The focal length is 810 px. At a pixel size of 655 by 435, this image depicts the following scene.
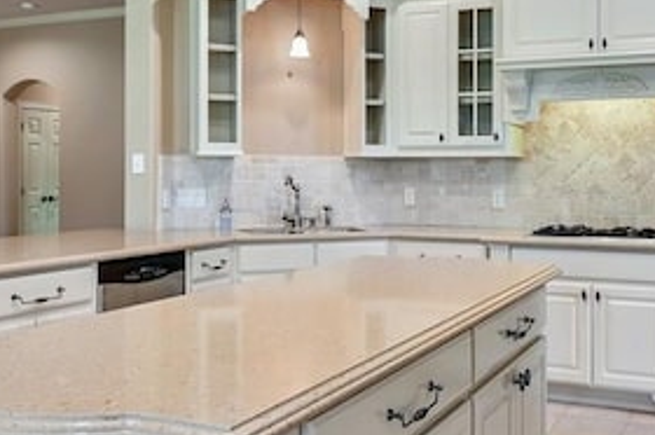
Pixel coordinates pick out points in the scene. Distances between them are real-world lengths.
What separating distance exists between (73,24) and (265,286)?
7.07 metres

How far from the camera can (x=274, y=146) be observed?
515 cm

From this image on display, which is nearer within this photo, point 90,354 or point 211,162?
point 90,354

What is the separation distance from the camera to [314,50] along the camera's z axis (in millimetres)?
5246

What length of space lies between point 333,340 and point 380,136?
351 cm

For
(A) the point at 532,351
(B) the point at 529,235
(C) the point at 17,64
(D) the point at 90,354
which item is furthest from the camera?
(C) the point at 17,64

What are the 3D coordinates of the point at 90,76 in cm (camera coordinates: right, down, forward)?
(-243, -146, 858)

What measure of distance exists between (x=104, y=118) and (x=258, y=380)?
765 cm

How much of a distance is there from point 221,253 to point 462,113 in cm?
167

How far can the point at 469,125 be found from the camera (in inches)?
190

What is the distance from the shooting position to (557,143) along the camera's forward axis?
4.77 m

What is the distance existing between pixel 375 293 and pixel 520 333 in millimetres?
515

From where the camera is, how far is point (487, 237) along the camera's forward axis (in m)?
4.35

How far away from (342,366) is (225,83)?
360 centimetres

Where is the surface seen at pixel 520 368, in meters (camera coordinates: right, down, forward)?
(0.59, 0.46, 2.45)

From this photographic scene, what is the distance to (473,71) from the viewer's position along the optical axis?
15.8 ft

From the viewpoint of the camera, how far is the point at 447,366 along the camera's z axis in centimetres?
187

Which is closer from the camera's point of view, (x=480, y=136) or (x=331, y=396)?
(x=331, y=396)

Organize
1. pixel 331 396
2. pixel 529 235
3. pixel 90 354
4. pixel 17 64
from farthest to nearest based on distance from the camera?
pixel 17 64, pixel 529 235, pixel 90 354, pixel 331 396

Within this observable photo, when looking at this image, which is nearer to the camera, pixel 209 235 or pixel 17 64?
pixel 209 235

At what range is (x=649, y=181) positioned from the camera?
4.51m

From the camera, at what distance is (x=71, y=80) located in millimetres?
8694

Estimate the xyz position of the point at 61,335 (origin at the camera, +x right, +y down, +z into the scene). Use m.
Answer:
(-0.53, 0.24, 1.68)
